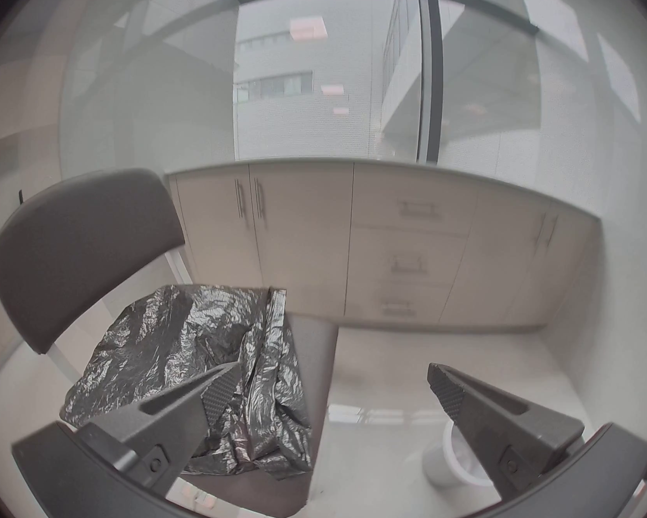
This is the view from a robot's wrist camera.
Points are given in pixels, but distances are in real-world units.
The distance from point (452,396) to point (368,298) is 788 millimetres.
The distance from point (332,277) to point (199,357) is 626 millimetres.
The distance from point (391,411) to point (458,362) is 415 millimetres.
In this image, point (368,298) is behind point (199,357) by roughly 609 millimetres.
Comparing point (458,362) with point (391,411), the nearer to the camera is point (391,411).
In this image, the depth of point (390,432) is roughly 521 millimetres.
